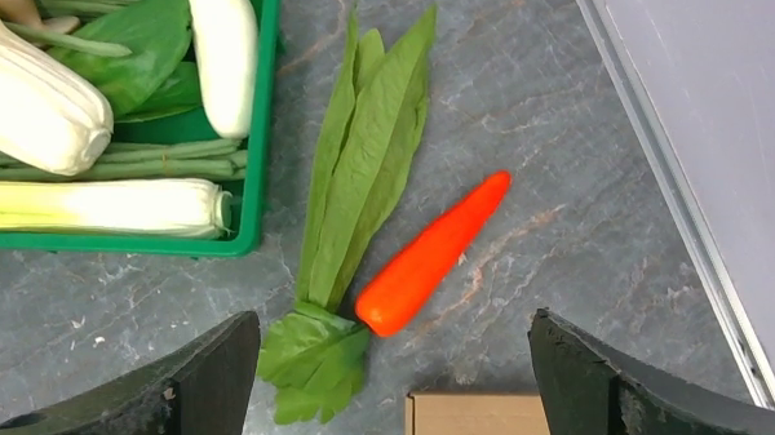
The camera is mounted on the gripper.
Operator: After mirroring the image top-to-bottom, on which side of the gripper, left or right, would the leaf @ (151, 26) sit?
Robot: left
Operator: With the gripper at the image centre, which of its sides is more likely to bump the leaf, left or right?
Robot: left
